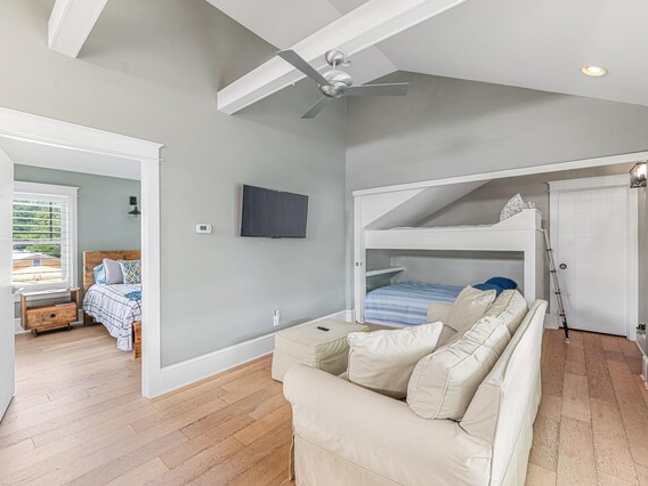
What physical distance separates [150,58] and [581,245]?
5466mm

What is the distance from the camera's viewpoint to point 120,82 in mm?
2527

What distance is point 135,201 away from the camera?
558cm

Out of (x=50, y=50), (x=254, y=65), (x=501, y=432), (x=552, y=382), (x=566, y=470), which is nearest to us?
(x=501, y=432)

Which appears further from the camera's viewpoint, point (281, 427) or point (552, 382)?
point (552, 382)

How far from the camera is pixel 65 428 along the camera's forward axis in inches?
89.3

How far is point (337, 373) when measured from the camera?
2.56 metres

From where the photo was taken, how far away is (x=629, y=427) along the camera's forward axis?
83.4 inches

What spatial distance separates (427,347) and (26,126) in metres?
2.82

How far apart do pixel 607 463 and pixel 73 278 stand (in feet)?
20.9

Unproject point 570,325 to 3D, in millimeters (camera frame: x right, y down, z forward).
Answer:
(3486, 1165, 4315)

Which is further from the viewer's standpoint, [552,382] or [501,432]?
[552,382]

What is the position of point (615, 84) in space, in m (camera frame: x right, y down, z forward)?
(2.32, -1.25, 2.42)

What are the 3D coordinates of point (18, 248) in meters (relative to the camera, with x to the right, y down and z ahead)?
(-4.28, 0.07, 4.61)

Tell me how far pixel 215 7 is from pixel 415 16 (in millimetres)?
2284

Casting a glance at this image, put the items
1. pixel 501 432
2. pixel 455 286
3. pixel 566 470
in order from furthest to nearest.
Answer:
pixel 455 286, pixel 566 470, pixel 501 432

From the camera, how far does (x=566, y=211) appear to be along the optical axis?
4.34 meters

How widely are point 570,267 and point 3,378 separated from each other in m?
6.17

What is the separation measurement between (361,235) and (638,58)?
3320 millimetres

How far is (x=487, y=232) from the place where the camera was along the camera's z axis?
3569 millimetres

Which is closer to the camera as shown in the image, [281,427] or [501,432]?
[501,432]

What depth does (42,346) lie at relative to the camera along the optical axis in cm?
397

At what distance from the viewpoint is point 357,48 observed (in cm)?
207
